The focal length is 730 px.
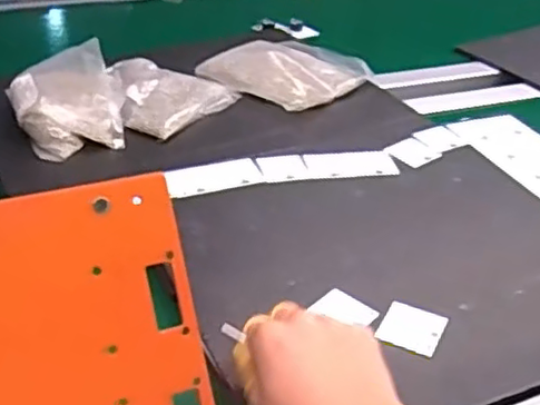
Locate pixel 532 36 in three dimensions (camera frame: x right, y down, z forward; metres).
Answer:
(0.392, -0.248, 1.110)

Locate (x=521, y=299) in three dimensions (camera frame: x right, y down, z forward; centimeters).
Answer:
(20.5, 7.9, 59.9)

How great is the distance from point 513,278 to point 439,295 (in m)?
0.07

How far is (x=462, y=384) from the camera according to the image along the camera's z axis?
530 millimetres

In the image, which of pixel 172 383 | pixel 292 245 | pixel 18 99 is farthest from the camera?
pixel 18 99

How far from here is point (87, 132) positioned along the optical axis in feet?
2.56

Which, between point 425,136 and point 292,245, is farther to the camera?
point 425,136

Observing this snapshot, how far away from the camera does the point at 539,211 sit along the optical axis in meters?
0.72

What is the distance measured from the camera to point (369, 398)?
0.38 m

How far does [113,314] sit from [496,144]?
0.60m

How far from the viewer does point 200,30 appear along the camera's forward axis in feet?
4.57

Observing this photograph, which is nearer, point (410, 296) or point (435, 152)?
point (410, 296)

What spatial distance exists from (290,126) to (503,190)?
247 mm

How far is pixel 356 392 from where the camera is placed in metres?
0.38

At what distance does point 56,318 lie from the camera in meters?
0.32

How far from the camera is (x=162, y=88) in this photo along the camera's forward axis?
2.860ft

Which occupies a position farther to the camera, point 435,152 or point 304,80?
point 304,80

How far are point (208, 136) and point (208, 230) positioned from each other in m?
0.21

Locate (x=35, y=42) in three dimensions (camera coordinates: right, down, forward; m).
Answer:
(-0.399, -0.271, 1.239)

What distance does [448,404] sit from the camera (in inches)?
20.32

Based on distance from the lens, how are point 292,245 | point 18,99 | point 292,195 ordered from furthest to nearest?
point 18,99 → point 292,195 → point 292,245

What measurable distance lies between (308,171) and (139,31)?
2.301ft
